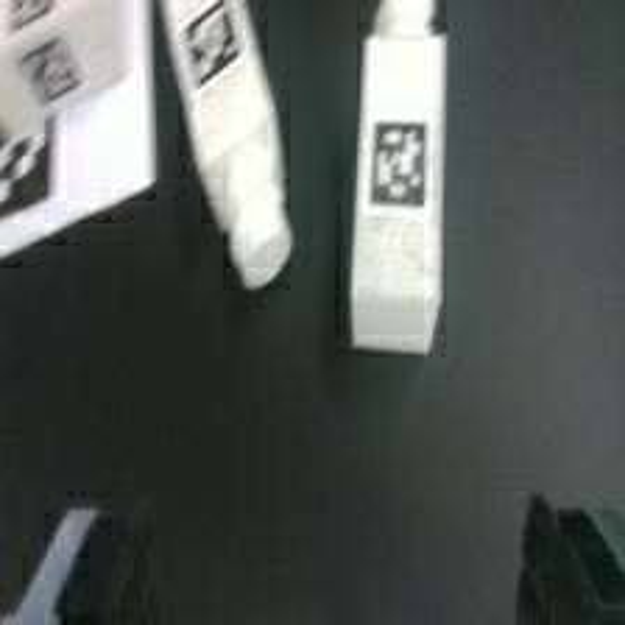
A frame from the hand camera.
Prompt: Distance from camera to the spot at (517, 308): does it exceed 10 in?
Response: no

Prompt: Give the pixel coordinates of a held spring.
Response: This photo doesn't show any held spring.

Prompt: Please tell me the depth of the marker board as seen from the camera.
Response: approx. 8.7 in

